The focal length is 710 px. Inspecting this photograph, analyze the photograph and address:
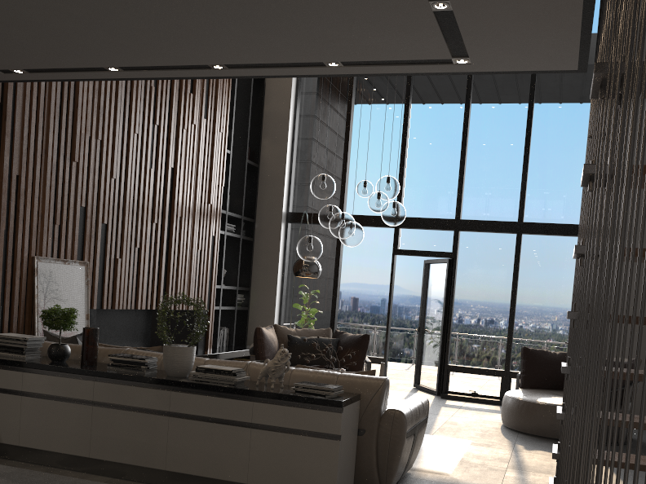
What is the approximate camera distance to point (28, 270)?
6099 mm

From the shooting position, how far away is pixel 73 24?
157 inches

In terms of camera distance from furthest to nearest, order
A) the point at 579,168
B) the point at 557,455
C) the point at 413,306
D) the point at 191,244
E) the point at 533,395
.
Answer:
1. the point at 413,306
2. the point at 579,168
3. the point at 191,244
4. the point at 533,395
5. the point at 557,455

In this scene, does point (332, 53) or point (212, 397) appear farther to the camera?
point (212, 397)

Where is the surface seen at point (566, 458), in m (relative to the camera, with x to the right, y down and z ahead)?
(0.78, 0.69, 2.21)

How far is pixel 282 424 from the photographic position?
4.24 metres

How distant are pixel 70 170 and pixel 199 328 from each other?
2.70 metres

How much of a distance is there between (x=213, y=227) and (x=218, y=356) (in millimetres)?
1653

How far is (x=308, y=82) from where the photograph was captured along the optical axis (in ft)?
36.4

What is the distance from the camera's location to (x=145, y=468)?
4529 mm

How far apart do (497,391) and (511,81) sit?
430 cm

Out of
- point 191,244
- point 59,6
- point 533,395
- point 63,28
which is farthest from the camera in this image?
point 191,244

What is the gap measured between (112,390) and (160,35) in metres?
2.23

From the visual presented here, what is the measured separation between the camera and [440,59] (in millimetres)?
4027

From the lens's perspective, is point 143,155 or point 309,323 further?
point 309,323

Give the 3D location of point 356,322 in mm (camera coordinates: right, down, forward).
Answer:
(501, 1190, 10507)

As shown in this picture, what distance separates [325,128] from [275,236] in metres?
1.79

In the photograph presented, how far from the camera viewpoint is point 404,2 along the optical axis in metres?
3.33

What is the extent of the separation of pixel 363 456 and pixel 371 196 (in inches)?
99.1

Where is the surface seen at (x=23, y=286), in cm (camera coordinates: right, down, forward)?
(-251, 38, 601)

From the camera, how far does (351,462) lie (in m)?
4.40

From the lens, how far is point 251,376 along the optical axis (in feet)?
15.7

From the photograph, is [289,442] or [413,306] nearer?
[289,442]
